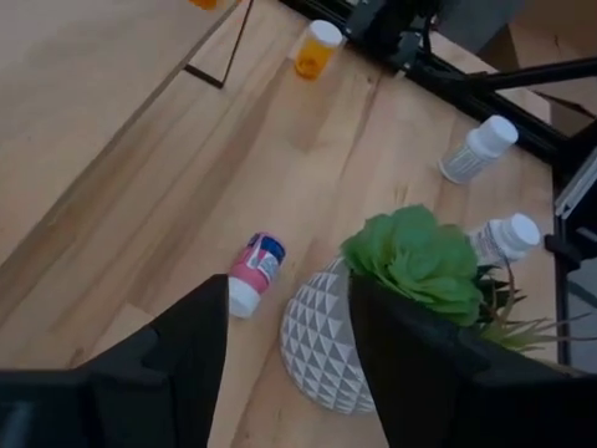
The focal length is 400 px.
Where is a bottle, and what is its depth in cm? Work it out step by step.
Location: (489, 138)
Edge pixels: (466, 135), (489, 163)
Apparent span = √((489 − 466)² + (163 − 135)²) = 36 px
Physical span ≈ 4.7 cm
Distance from the camera = focal length × physical span / apparent span = 400 × 4.7 / 36 = 52.2 cm
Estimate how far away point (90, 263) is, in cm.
35.9
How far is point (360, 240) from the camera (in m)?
0.284
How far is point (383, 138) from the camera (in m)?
0.570
